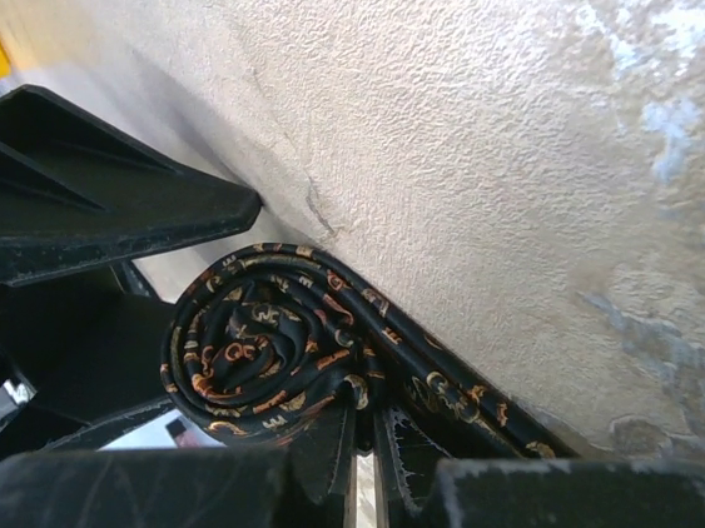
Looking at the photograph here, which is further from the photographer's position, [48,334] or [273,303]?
[48,334]

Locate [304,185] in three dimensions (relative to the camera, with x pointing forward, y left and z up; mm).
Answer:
(131, 11, 19)

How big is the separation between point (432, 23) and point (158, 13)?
0.344 feet

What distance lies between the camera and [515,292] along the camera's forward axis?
3.46 inches

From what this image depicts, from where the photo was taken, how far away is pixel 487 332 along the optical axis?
101 millimetres

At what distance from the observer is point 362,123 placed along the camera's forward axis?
3.89 inches

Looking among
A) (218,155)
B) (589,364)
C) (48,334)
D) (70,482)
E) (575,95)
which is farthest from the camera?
(48,334)

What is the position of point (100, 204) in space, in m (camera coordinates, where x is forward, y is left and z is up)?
(0.148, 0.067, 0.016)

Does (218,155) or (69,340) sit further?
(69,340)

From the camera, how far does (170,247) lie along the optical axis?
0.485ft

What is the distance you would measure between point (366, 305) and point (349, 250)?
0.53 inches

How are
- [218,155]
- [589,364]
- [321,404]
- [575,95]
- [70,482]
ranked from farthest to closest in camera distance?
[218,155] → [321,404] → [589,364] → [575,95] → [70,482]

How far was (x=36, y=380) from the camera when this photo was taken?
0.198m

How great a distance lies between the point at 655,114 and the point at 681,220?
13 millimetres

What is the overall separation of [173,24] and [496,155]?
0.352 ft

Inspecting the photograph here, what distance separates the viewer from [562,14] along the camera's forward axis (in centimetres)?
5.8

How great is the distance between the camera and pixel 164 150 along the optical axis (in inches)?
8.40

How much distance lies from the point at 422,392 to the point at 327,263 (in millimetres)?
40

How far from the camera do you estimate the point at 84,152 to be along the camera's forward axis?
165mm

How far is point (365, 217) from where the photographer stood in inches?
4.53

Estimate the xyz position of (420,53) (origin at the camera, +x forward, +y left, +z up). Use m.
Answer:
(0.078, -0.010, 0.031)

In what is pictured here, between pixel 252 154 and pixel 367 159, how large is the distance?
0.053 metres
